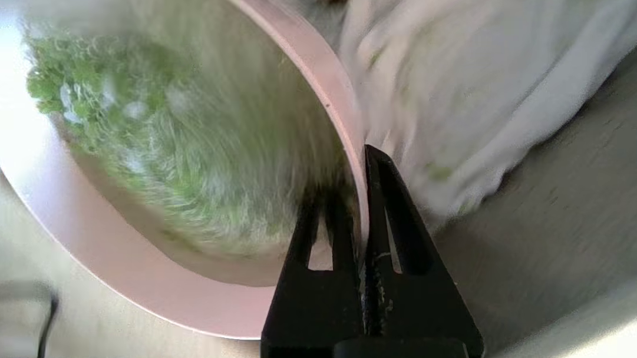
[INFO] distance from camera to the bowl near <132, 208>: 175 millimetres
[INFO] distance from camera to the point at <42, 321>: 428 millimetres
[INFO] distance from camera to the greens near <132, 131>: 155 millimetres
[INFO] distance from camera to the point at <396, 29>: 367 millimetres
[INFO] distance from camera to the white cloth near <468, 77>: 365 millimetres
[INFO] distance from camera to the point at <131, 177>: 167 millimetres
